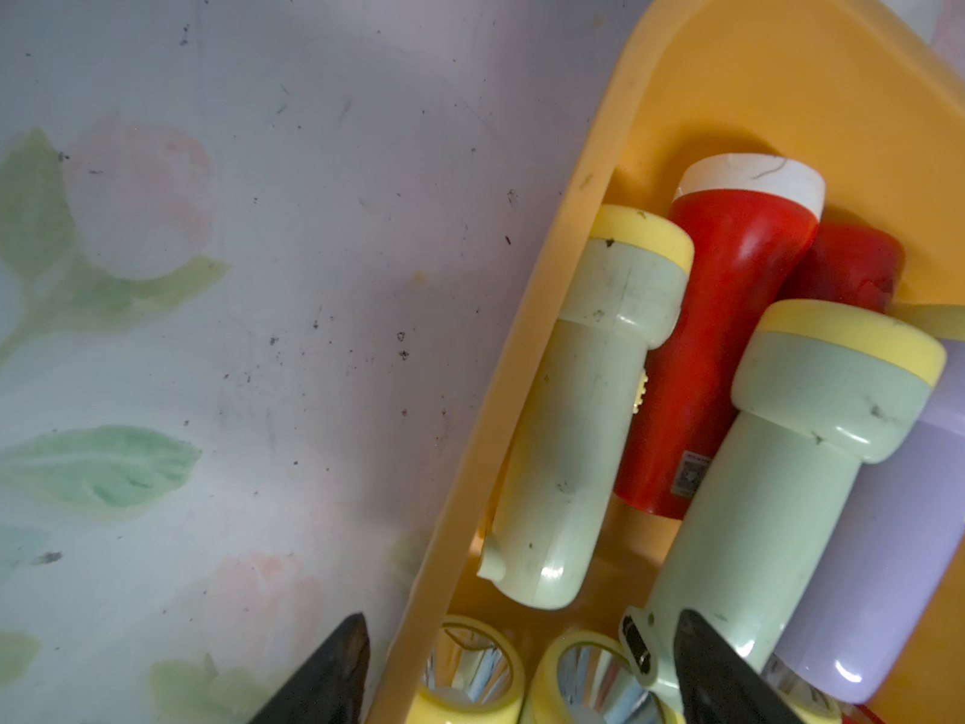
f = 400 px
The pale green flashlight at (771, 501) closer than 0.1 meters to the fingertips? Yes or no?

Yes

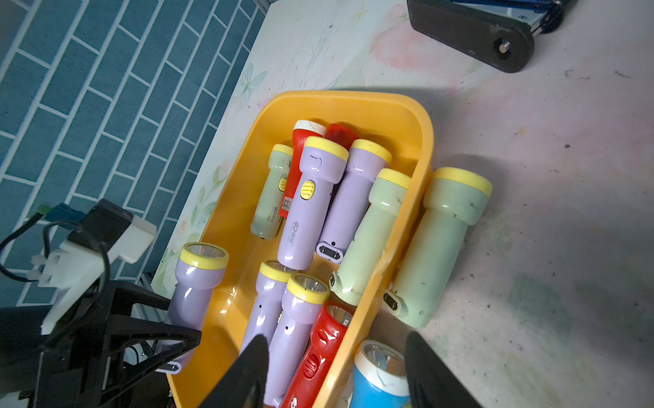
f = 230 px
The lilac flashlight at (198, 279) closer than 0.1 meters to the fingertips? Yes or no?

No

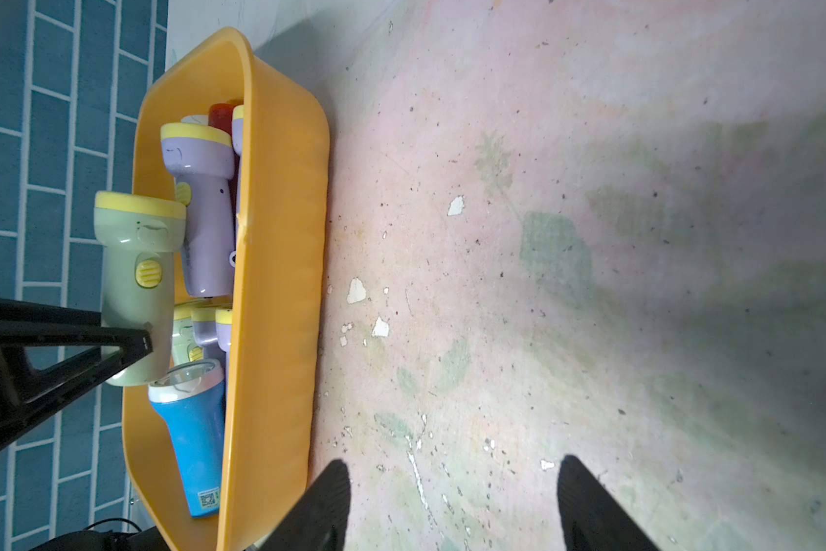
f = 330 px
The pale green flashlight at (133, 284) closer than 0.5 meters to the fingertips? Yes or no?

Yes

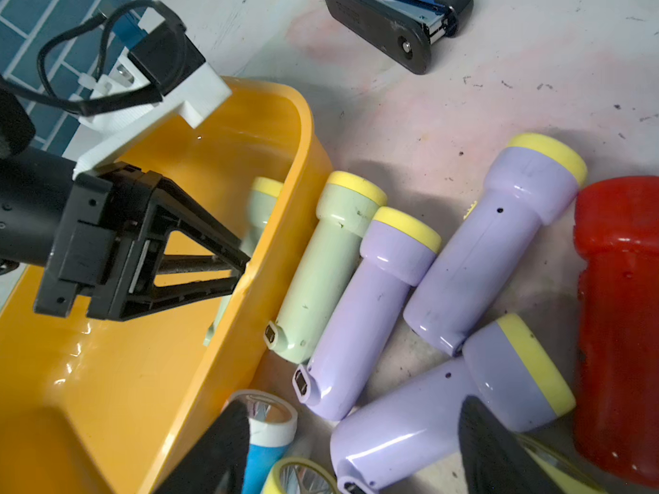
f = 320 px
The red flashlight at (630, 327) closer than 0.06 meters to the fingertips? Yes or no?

No

